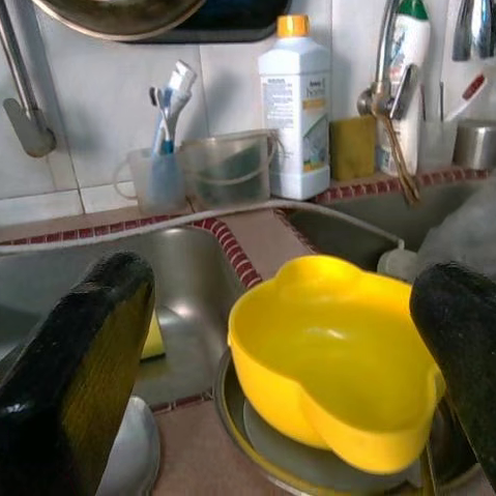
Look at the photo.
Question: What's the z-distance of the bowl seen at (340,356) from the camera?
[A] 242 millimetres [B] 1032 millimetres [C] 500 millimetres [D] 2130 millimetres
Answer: A

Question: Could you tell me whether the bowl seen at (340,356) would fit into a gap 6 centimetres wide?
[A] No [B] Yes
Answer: A

